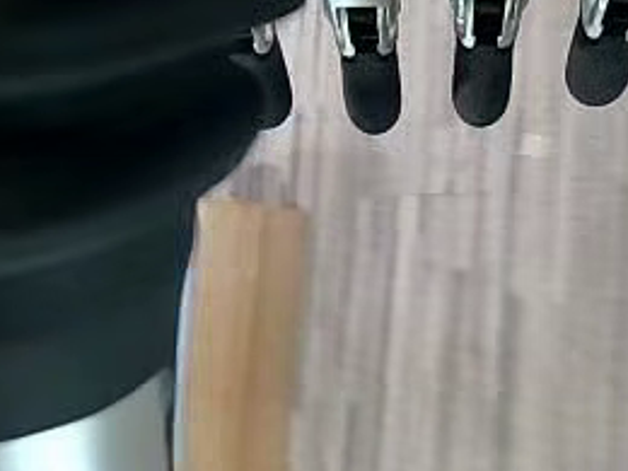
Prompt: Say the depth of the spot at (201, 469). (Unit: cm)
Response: 99.5

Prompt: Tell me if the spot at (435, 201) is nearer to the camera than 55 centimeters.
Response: No.

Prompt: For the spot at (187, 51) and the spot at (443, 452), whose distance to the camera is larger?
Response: spot at (443, 452)

